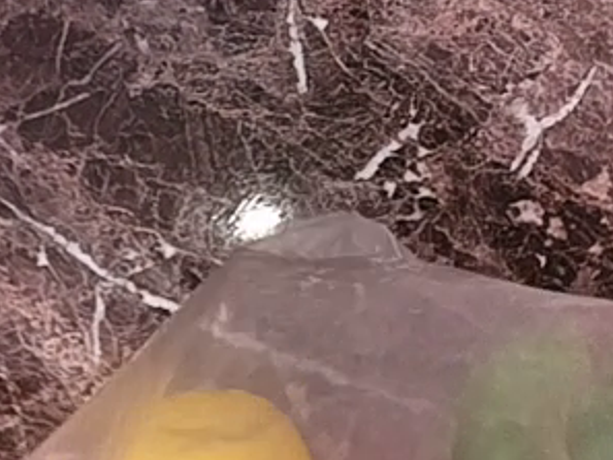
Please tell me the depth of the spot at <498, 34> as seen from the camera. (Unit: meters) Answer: Looks like 0.334 meters.
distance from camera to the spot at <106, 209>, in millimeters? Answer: Approximately 349 millimeters.
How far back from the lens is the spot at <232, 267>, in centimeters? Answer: Depth: 32.5 centimeters.
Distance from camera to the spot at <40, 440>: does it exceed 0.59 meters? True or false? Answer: False
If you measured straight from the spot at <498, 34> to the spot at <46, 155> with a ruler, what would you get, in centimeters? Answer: Approximately 24.6 centimeters.
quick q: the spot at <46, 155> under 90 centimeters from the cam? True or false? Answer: True
